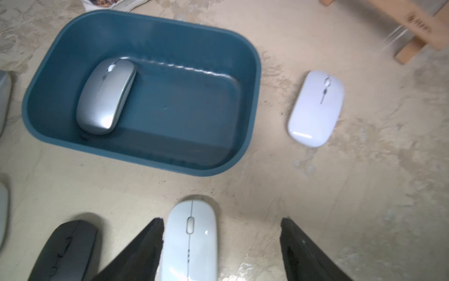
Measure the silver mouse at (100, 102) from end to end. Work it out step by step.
Actual size ≈ 10.9 cm
Endpoints: (89, 132), (118, 58)
Apparent size = √((118 - 89)² + (132 - 58)²) = 79 px
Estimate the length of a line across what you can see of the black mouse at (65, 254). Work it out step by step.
Actual size ≈ 5.4 cm
Endpoints: (44, 245), (88, 265)
Apparent size = √((88 - 44)² + (265 - 245)²) = 48 px
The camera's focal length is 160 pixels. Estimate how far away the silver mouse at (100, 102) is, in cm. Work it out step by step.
Depth = focal length × actual size / apparent size = 160 × 10.9 / 79 = 22.1 cm
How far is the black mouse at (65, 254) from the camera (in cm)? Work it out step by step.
Depth = focal length × actual size / apparent size = 160 × 5.4 / 48 = 18.0 cm
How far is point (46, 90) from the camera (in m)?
0.184
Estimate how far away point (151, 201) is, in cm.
20.5
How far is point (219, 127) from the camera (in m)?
0.229
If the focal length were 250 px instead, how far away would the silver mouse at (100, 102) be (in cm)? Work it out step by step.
Depth = focal length × actual size / apparent size = 250 × 10.9 / 79 = 34.5 cm
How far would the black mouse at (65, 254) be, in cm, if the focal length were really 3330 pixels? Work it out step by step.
Depth = focal length × actual size / apparent size = 3330 × 5.4 / 48 = 374.6 cm
